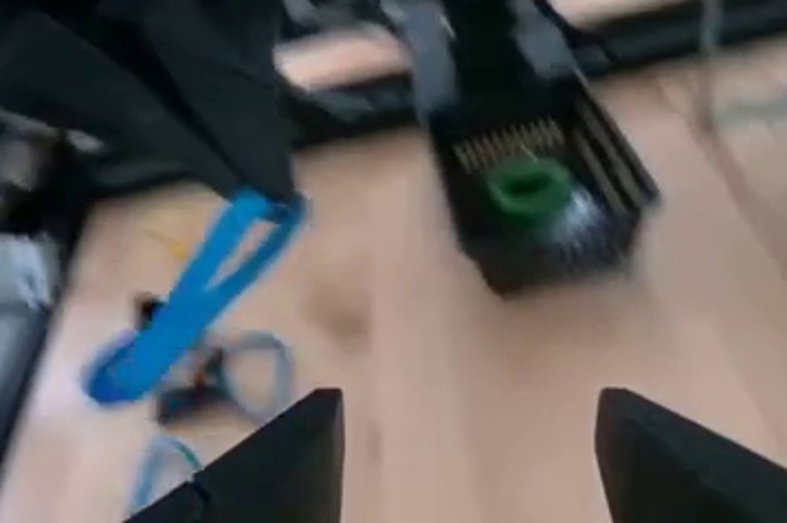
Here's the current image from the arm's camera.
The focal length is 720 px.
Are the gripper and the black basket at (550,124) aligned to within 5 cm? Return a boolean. false
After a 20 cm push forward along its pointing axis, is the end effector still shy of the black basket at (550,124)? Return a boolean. true
